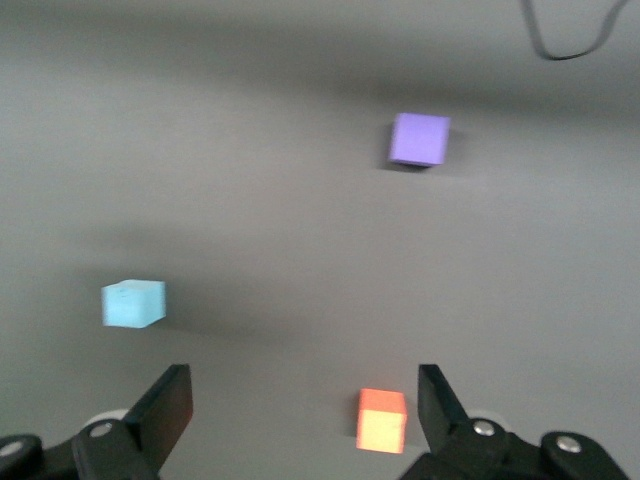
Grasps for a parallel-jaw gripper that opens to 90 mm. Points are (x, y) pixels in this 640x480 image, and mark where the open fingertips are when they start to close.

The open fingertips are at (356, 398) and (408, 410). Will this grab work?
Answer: Yes

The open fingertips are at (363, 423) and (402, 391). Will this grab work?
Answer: No

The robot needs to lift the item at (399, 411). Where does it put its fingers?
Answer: [[354, 416], [408, 422]]

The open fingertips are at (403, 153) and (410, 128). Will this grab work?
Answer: No

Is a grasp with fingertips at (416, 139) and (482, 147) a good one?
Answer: No

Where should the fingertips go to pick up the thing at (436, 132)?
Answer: [[386, 138], [446, 145]]

